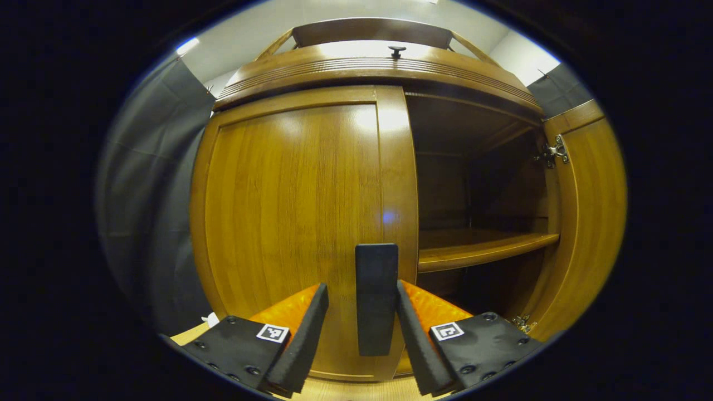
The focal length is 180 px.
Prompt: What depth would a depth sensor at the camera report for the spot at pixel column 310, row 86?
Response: 167mm

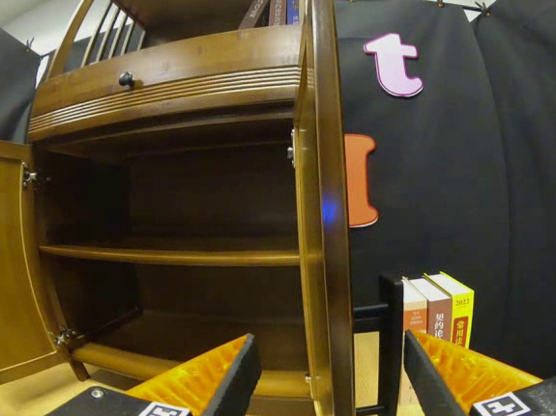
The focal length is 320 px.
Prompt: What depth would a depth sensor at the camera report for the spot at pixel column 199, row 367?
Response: 115mm

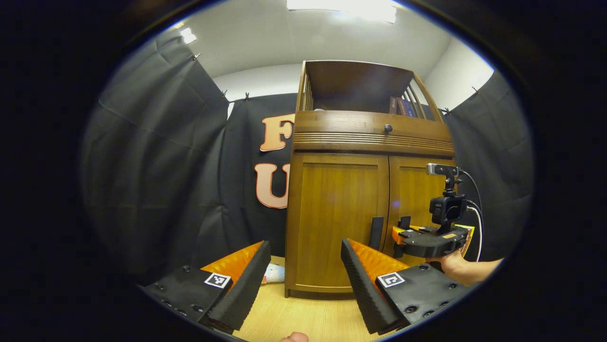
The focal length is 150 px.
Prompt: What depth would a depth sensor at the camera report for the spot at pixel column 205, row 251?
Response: 718mm

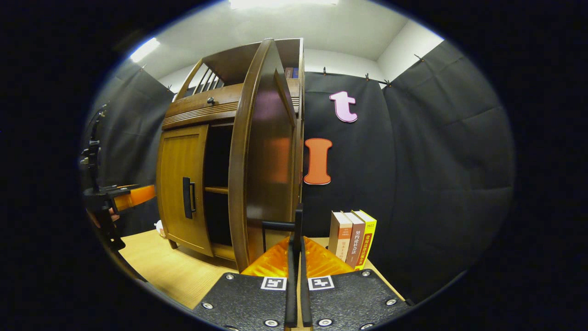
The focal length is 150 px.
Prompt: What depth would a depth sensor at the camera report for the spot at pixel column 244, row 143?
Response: 125mm

